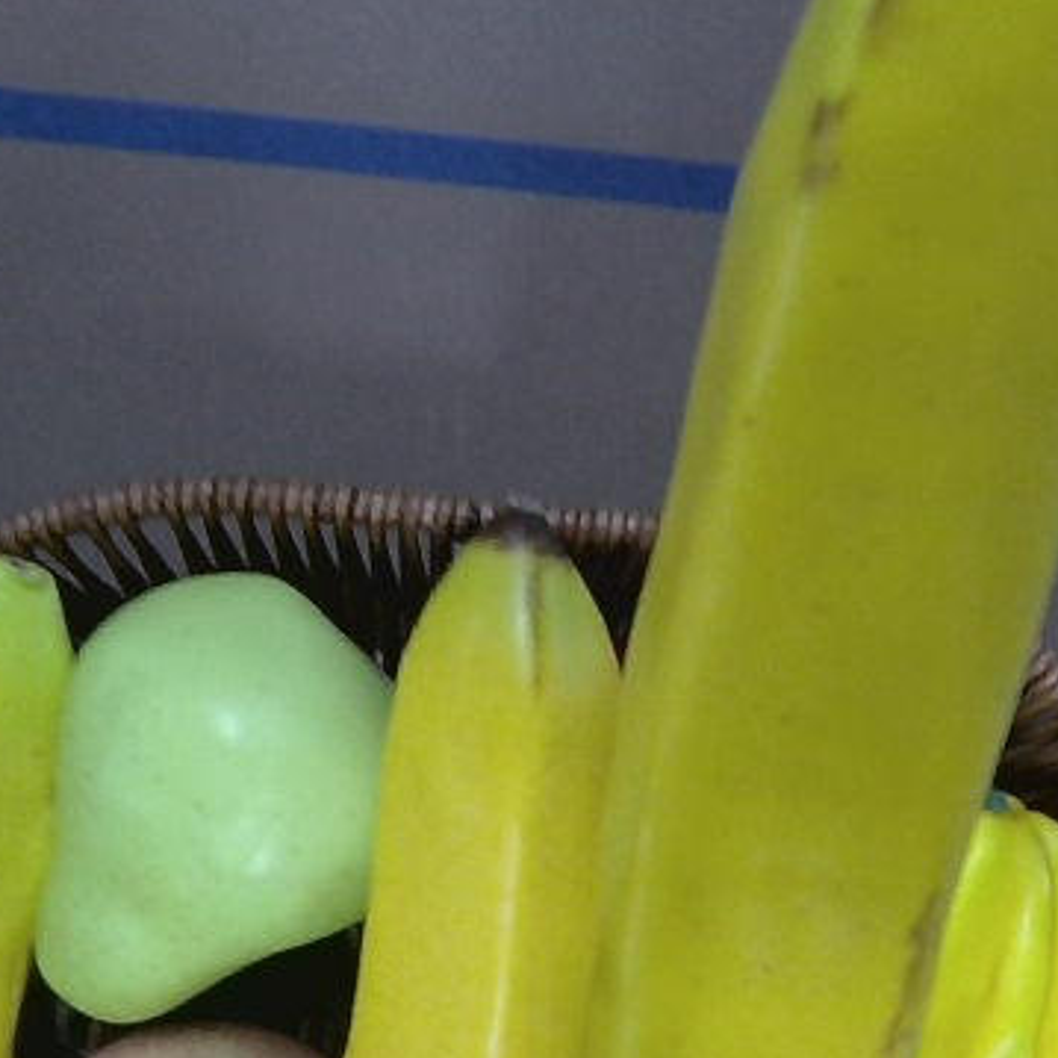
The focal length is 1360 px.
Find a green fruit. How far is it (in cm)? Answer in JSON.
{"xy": [222, 720], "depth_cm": 22.6}
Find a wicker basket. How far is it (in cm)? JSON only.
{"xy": [366, 552], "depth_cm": 27.2}
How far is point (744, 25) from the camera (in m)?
0.292
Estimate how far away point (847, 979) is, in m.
0.146
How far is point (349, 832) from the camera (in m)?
0.230
